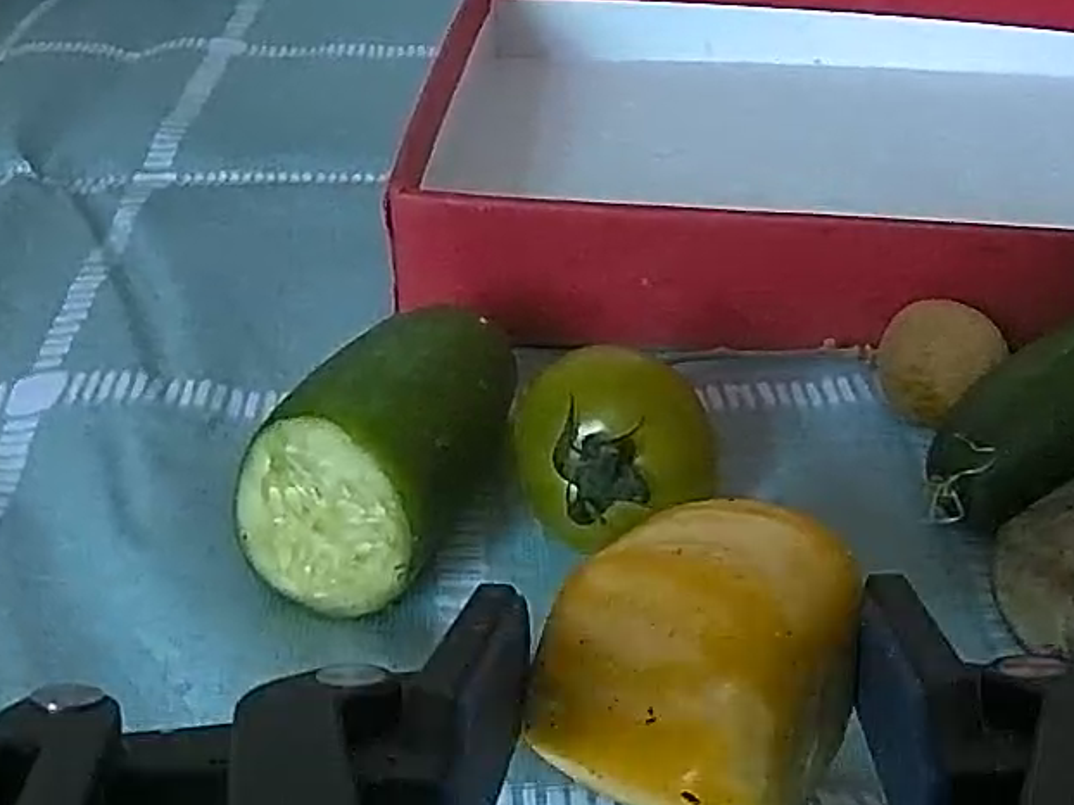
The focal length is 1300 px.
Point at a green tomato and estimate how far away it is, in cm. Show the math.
Pixel: (612, 434)
Edges: (518, 479), (698, 398)
Span in the image = sqrt((698 - 518)^2 + (479 - 398)^2) = 197 px
Real span: about 3.2 cm
Distance = focal length * real span / span in the image = 1300 * 3.2 / 197 = 21.1 cm
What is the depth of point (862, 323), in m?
0.27
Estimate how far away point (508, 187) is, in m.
0.33
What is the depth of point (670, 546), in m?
0.14
